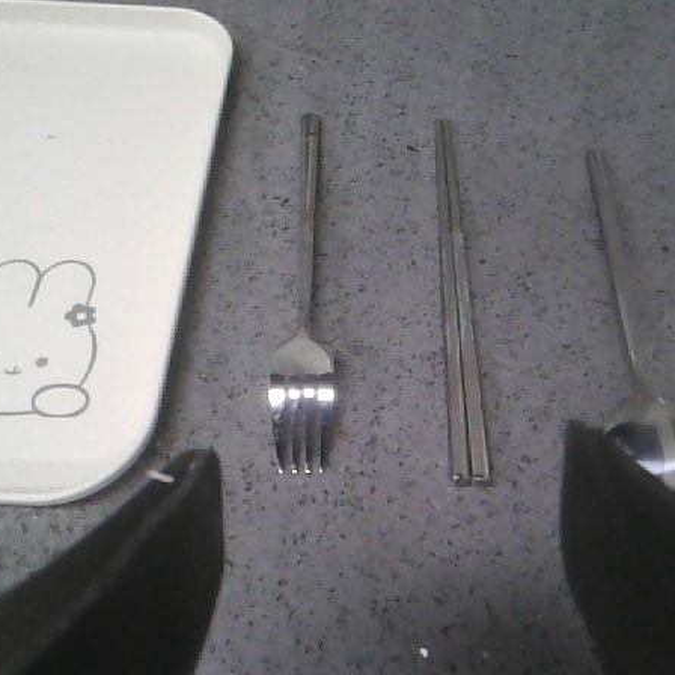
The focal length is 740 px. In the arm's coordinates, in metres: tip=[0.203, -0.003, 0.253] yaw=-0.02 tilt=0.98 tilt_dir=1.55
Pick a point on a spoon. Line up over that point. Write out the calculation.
Spoon: pixel (647, 427)
Going straight down, the gripper lands at: (403, 668)
Offset right in the image ≈ 0.093 m
Offset up in the image ≈ 0.081 m
Image right, in the arm's axes = (cos(yaw), sin(yaw)) = (cos(-0.02), sin(-0.02)) = (1.000, -0.020)
Image up, in the arm's axes = (-sin(yaw), cos(yaw)) = (0.020, 1.000)
Move = offset right × image right + offset up × image up = 0.093 × (1.000, -0.020) + 0.081 × (0.020, 1.000) = (0.095, 0.079) m
Target = tip + move = (0.203, -0.003) + (0.095, 0.079) = (0.298, 0.076) m
Distance to move = √(0.095² + 0.079²) = 0.124 m
Lined up already (within 0.02 m)? 0.124 ≥ 0.02, so no
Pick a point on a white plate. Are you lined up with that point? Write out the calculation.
White plate: pixel (61, 118)
Going straight down, the gripper lands at: (403, 668)
Offset right in the image ≈ -0.159 m
Offset up in the image ≈ 0.238 m
Image right, in the arm's axes = (cos(yaw), sin(yaw)) = (cos(-0.02), sin(-0.02)) = (1.000, -0.020)
Image up, in the arm's axes = (-sin(yaw), cos(yaw)) = (0.020, 1.000)
Move = offset right × image right + offset up × image up = -0.159 × (1.000, -0.020) + 0.238 × (0.020, 1.000) = (-0.154, 0.241) m
Target = tip + move = (0.203, -0.003) + (-0.154, 0.241) = (0.049, 0.238) m
Distance to move = √((-0.154)² + 0.241²) = 0.286 m
Lined up (within 0.02 m)? 0.286 ≥ 0.02, so no
